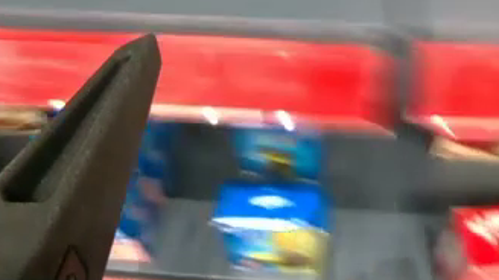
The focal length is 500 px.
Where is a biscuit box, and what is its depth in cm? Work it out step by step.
Location: (271, 215)
Opposite edges: (212, 221), (327, 230)
Size in the image = √((327 − 212)² + (230 − 221)²) = 115 px
Real size ≈ 10.0 cm
Distance from the camera = focal length × real size / size in the image = 500 × 10.0 / 115 = 43.5 cm
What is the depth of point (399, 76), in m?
0.226
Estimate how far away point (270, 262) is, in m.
0.468
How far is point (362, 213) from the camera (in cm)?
52.5
